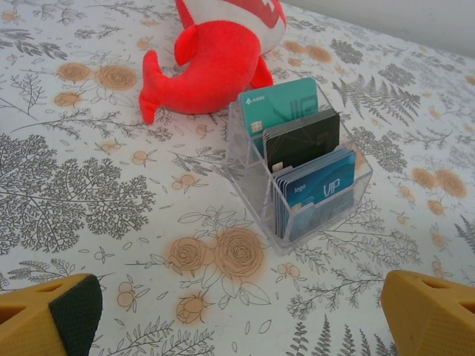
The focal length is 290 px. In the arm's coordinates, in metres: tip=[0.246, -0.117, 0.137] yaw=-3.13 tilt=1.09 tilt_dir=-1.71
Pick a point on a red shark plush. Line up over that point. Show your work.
Red shark plush: at (215, 67)
Going straight down, the gripper lands at: (188, 338)
Gap right in the picture ≈ -0.002 m
Gap up in the picture ≈ 0.222 m
Picture right, in the arm's axes = (cos(yaw), sin(yaw)) = (cos(-3.13), sin(-3.13)) = (-1.000, -0.012)
Picture up, in the arm's axes = (-sin(yaw), cos(yaw)) = (0.012, -1.000)
Move = gap right × picture right + gap up × picture up = -0.002 × (-1.000, -0.012) + 0.222 × (0.012, -1.000) = (0.005, -0.222) m
Target = tip + move = (0.246, -0.117) + (0.005, -0.222) = (0.251, -0.339) m
Length of the move = √(0.005² + (-0.222)²) = 0.222 m
Lined up before the move (within 0.02 m)? 0.222 ≥ 0.02, so no
